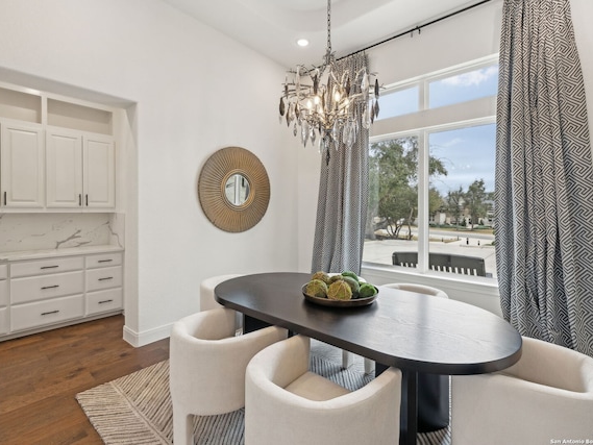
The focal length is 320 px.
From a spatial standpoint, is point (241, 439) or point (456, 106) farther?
point (456, 106)

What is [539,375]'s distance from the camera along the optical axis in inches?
53.6

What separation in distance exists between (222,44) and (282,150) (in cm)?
141

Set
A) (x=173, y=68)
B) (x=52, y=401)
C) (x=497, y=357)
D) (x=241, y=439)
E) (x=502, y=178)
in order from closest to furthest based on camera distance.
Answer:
(x=497, y=357) < (x=241, y=439) < (x=52, y=401) < (x=502, y=178) < (x=173, y=68)

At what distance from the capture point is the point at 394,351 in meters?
1.24

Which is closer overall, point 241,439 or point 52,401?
point 241,439

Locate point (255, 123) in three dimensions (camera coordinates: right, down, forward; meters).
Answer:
(-0.50, -1.23, 3.95)

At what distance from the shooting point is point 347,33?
11.2 ft

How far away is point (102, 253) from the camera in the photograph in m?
3.68

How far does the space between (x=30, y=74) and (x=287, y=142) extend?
2691 mm

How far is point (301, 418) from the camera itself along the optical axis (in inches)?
41.5

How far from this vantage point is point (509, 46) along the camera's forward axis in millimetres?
2617

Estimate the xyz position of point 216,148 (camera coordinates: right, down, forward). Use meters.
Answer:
(-0.88, -0.82, 3.54)

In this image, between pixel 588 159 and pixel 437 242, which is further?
pixel 437 242

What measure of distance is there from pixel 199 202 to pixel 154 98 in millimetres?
1076

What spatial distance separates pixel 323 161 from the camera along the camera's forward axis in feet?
13.3

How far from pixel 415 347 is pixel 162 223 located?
2.62m

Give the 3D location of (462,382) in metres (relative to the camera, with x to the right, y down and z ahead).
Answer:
(0.66, 0.64, 1.24)

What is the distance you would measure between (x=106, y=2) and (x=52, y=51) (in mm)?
679

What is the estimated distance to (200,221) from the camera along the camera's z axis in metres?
3.44

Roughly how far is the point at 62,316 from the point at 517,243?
14.5ft

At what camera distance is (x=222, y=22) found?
11.1 feet

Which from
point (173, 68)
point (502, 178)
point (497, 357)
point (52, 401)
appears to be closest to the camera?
point (497, 357)
